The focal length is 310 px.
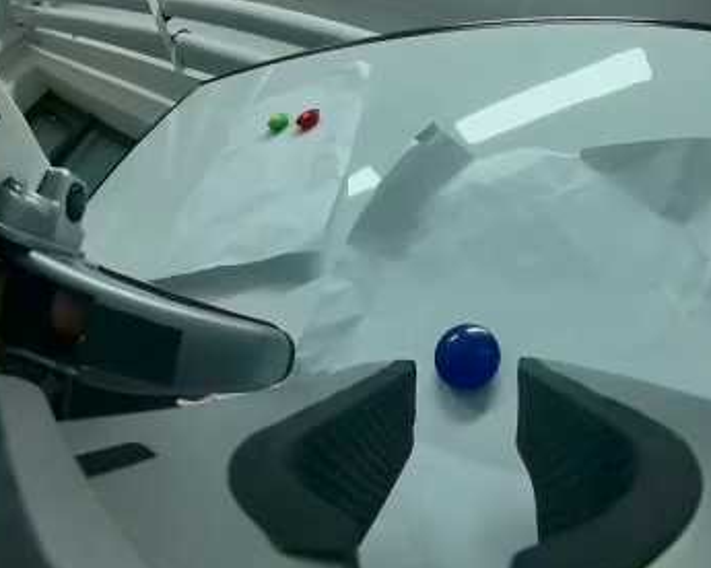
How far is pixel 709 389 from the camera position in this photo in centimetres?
7.4

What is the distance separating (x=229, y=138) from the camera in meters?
0.392

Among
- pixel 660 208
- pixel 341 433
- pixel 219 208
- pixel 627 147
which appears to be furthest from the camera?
pixel 219 208

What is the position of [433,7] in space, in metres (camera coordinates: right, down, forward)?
(0.346, -1.637, 1.366)

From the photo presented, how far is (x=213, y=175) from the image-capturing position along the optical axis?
349 millimetres

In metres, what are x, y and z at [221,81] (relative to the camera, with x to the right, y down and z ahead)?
(-0.333, -0.425, 0.629)

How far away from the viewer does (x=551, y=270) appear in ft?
0.433

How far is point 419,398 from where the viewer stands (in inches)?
5.53

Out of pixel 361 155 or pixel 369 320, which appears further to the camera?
pixel 361 155

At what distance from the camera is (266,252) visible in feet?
0.744

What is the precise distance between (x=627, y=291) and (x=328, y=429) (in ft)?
0.439

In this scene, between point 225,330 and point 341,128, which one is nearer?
point 225,330

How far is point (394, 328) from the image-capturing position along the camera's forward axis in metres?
0.162

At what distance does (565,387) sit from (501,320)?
0.208 feet

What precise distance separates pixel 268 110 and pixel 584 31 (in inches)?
16.47

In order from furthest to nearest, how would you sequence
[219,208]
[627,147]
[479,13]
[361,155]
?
[479,13]
[219,208]
[361,155]
[627,147]

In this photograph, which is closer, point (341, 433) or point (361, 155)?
point (341, 433)

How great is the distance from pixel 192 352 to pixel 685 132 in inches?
11.61

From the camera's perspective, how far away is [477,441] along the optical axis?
12.0cm

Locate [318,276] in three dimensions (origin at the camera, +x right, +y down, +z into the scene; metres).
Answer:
(-0.023, -0.004, 0.205)

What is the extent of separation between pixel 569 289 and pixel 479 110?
6.84 inches

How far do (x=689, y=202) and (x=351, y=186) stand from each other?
228 mm

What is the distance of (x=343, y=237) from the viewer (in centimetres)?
20.9
